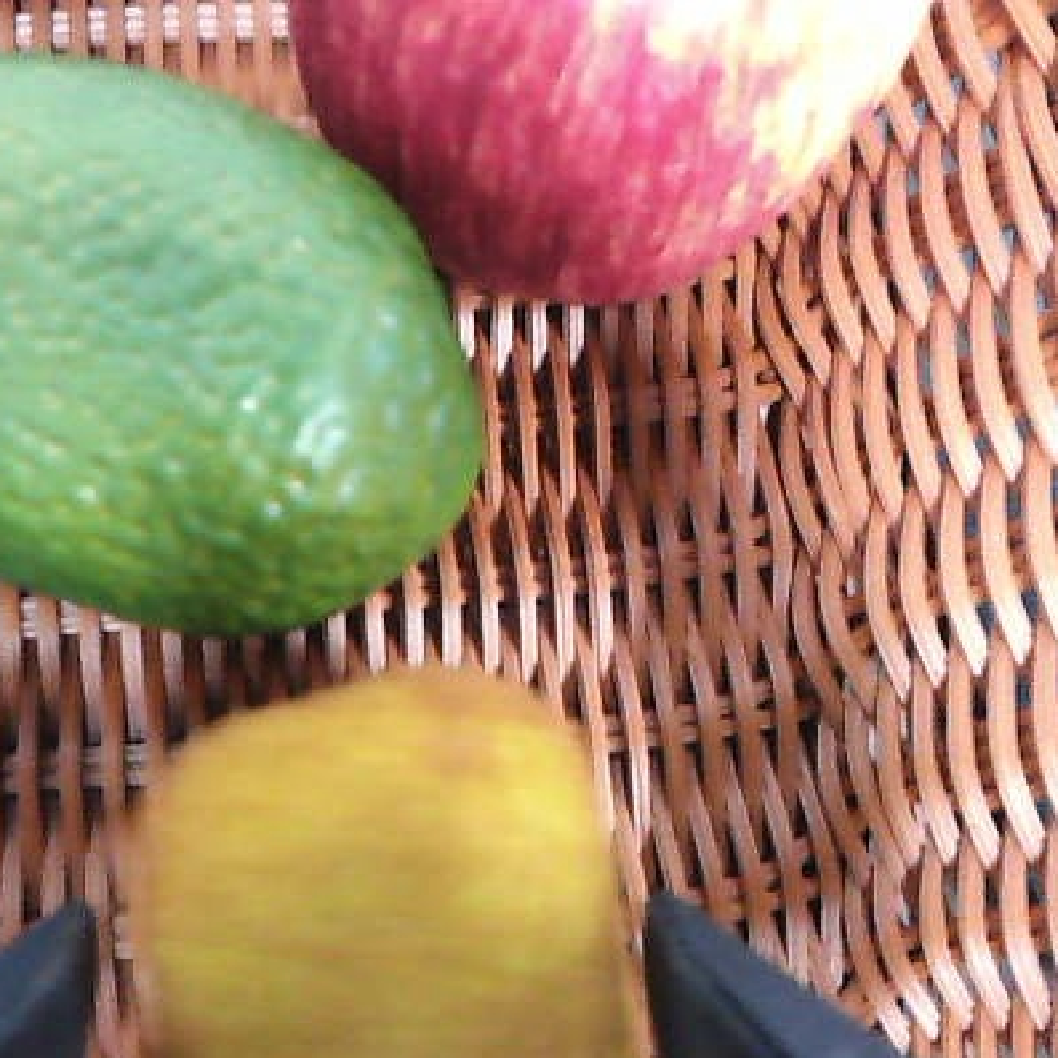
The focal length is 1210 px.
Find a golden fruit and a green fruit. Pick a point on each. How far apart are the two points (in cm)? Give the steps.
Golden fruit: at (382, 974), depth ≈ 10.9 cm
Green fruit: at (102, 331), depth ≈ 11.6 cm
Offset across the image ≈ 6.5 cm
Depth offset = 11.6 − 10.9 = 0.7 cm
Distance = √(offset across the image² + depth offset²) = √(6.5² + 0.7²) = 6.5 cm
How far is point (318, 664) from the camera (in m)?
0.16
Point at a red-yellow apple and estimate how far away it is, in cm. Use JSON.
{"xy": [595, 121], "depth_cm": 11.9}
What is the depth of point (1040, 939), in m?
0.14
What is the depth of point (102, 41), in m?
0.18
